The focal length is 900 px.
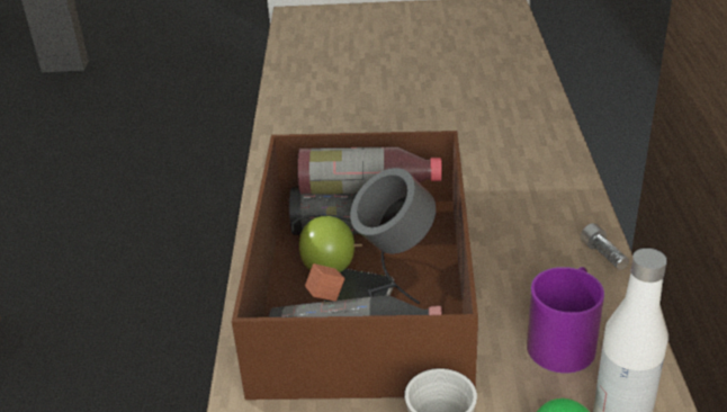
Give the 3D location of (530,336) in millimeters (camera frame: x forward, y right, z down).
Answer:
(1045, 194, 151)

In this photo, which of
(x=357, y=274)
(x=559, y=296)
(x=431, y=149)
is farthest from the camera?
(x=431, y=149)

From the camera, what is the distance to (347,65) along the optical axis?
5.548ft

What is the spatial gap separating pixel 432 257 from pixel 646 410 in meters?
0.381

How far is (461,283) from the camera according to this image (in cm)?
113.3

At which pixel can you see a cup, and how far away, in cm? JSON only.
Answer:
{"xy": [440, 404], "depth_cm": 95.6}

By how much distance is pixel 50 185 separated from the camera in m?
2.796

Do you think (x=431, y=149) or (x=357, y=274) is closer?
(x=357, y=274)

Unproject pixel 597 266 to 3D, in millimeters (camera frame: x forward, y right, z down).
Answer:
(1188, 308, 79)

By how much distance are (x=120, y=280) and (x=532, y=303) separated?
1.621 m

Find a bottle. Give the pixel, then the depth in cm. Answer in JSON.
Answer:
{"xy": [357, 168], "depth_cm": 118.4}

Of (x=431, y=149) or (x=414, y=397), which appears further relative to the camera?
(x=431, y=149)

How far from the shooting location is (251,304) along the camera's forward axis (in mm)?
1051

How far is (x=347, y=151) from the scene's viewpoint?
119.9cm

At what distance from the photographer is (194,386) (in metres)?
2.084

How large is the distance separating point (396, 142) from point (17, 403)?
50.24 inches

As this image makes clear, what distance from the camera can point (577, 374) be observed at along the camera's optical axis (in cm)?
103.4

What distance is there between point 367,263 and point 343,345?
24.9 cm

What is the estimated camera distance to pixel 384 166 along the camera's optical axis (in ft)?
3.882
